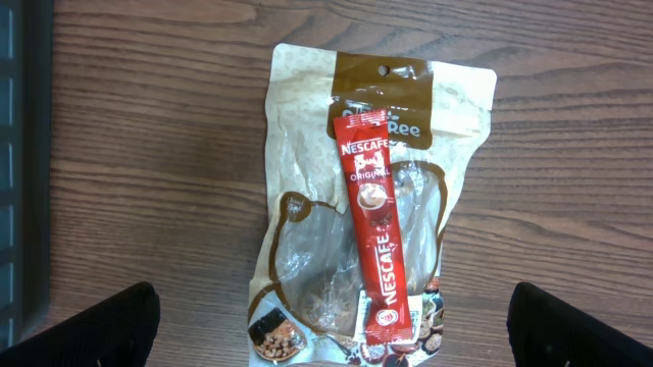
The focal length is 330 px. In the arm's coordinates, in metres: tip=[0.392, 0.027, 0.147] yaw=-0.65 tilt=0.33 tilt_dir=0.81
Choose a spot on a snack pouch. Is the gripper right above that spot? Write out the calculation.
Snack pouch: at (330, 85)
Going straight down, the gripper lands at: (319, 208)
Error right in the image ≈ 0.006 m
Error up in the image ≈ 0.083 m
Image right, in the arm's axes = (cos(yaw), sin(yaw)) = (cos(-0.65), sin(-0.65)) = (0.796, -0.605)
Image up, in the arm's axes = (-sin(yaw), cos(yaw)) = (0.605, 0.796)
Move = error right · image right + error up · image up = 0.006 · (0.796, -0.605) + 0.083 · (0.605, 0.796) = (0.055, 0.062) m
Goal = tip + move = (0.392, 0.027) + (0.055, 0.062) = (0.447, 0.089) m
Length of the move = √(0.055² + 0.062²) = 0.083 m
Lined up (within 0.02 m)? 0.083 ≥ 0.02, so no
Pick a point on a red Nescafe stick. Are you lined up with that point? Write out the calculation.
Red Nescafe stick: at (361, 128)
Going straight down, the gripper lands at: (319, 208)
Error right in the image ≈ 0.025 m
Error up in the image ≈ 0.053 m
Image right, in the arm's axes = (cos(yaw), sin(yaw)) = (cos(-0.65), sin(-0.65)) = (0.796, -0.605)
Image up, in the arm's axes = (-sin(yaw), cos(yaw)) = (0.605, 0.796)
Move = error right · image right + error up · image up = 0.025 · (0.796, -0.605) + 0.053 · (0.605, 0.796) = (0.052, 0.027) m
Goal = tip + move = (0.392, 0.027) + (0.052, 0.027) = (0.444, 0.054) m
Length of the move = √(0.052² + 0.027²) = 0.059 m
Lined up (within 0.02 m)? 0.059 ≥ 0.02, so no
